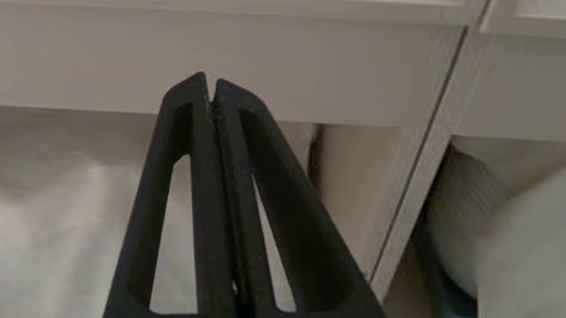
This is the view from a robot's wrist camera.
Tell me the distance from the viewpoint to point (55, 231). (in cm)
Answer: 68.4 centimetres from the camera.
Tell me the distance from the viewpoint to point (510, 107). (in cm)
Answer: 50.3 centimetres from the camera.
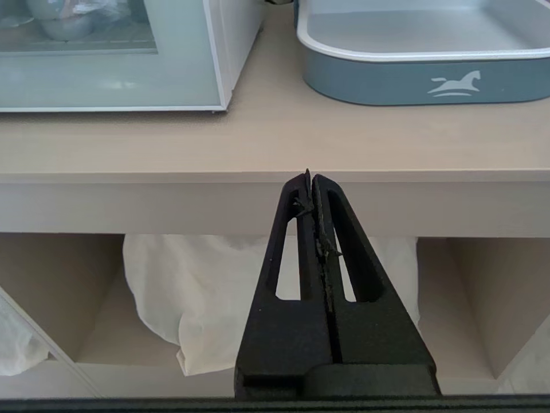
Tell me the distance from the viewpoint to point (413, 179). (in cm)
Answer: 35.6 centimetres from the camera.
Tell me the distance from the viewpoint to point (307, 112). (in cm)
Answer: 43.8 centimetres from the camera.
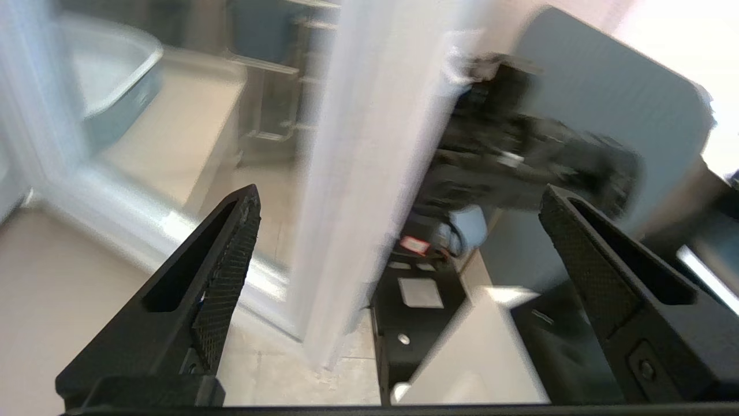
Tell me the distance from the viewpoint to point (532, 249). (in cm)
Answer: 136.0 centimetres from the camera.
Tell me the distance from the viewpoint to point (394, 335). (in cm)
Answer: 48.8 centimetres from the camera.
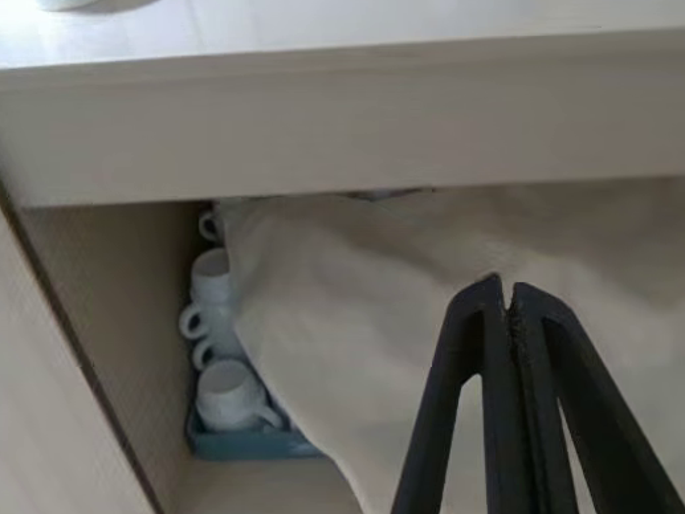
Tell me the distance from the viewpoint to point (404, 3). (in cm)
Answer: 57.9 centimetres from the camera.
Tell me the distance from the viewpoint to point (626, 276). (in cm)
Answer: 76.9 centimetres from the camera.
